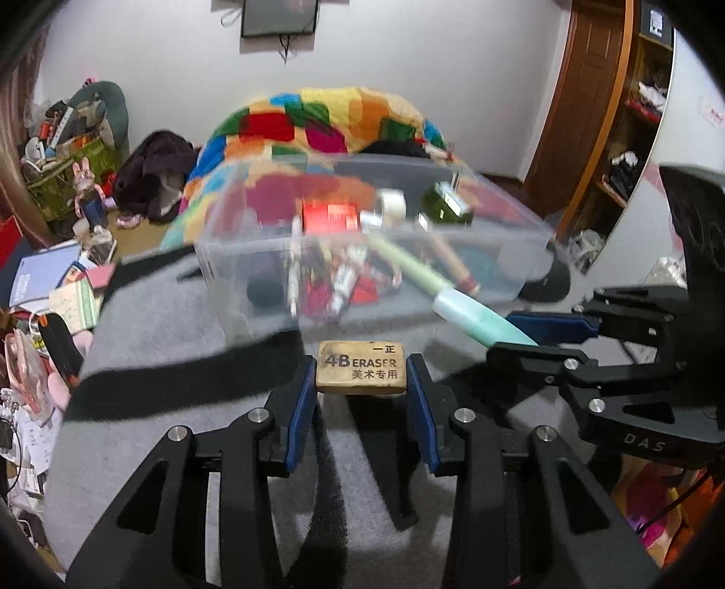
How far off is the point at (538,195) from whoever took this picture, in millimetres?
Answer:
I'd say 1959 mm.
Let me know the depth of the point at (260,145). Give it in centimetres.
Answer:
Around 61.1 cm.
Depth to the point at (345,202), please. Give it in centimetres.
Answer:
It's about 27.3 cm away.
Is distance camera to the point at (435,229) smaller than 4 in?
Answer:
No.
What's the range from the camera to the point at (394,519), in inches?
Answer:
Maybe 4.0 in.
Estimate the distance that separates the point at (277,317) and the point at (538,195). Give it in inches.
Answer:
That's roughly 99.5 in.
